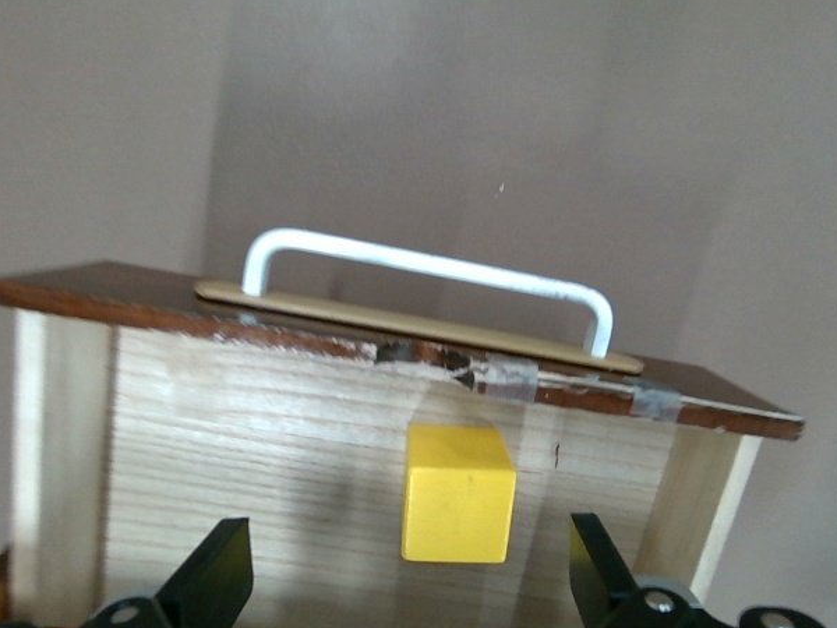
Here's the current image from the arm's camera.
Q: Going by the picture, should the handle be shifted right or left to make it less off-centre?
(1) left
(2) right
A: (2)
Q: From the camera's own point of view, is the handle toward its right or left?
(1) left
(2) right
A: (1)
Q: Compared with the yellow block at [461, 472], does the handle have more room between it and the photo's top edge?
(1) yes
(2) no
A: (2)
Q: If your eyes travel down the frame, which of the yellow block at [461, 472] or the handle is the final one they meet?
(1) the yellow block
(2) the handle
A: (1)
